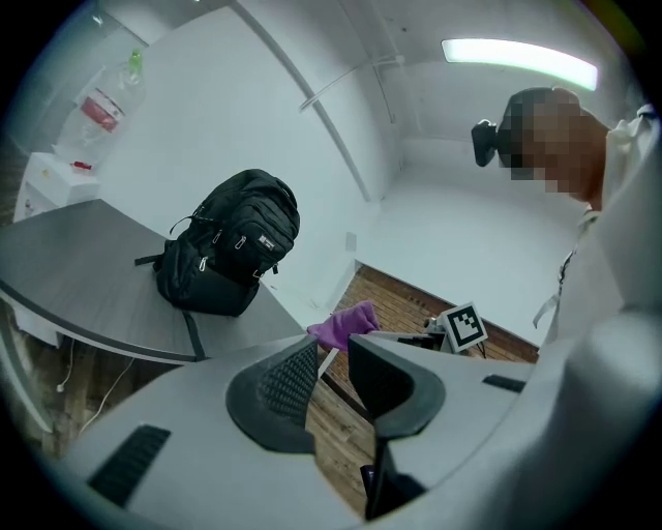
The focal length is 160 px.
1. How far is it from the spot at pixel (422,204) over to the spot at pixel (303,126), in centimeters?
153.1 cm
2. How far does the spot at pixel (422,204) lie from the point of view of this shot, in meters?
1.670 m
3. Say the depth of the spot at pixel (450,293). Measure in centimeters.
119.5 cm
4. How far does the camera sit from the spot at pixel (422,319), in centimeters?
135.1 cm
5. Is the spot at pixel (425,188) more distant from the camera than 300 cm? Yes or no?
No
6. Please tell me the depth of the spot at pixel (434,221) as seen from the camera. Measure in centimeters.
151.9 cm
